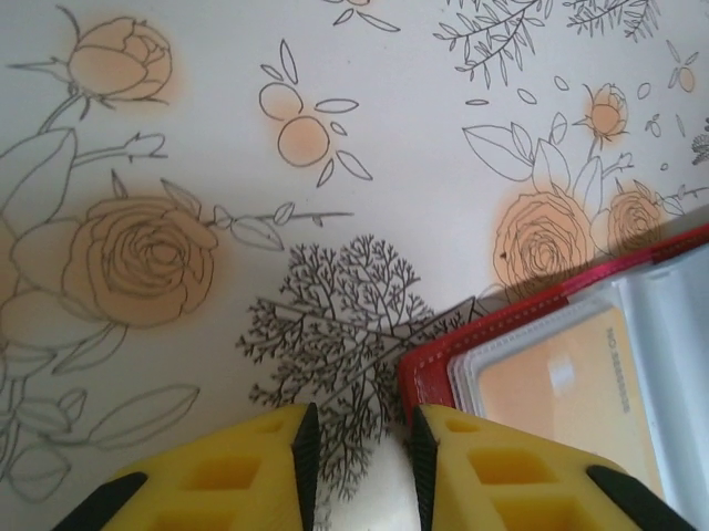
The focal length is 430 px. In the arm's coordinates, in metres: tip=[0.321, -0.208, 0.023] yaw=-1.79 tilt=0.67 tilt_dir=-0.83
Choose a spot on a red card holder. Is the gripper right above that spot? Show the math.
Red card holder: pixel (424, 384)
Spot straight below the gripper: (352, 415)
Error right in the picture: about 0.015 m
Error up in the picture: about 0.007 m
Picture right, in the arm's axes = (cos(yaw), sin(yaw)) = (cos(-1.79), sin(-1.79)) = (-0.217, -0.976)
Picture up, in the arm's axes = (-sin(yaw), cos(yaw)) = (0.976, -0.217)
Move = error right * picture right + error up * picture up = 0.015 * (-0.217, -0.976) + 0.007 * (0.976, -0.217) = (0.004, -0.016) m
Target = tip + move = (0.321, -0.208) + (0.004, -0.016) = (0.325, -0.224) m
Length of the move = sqrt(0.004^2 + (-0.016)^2) = 0.016 m
Lined up (within 0.02 m)? 0.016 < 0.02, so yes
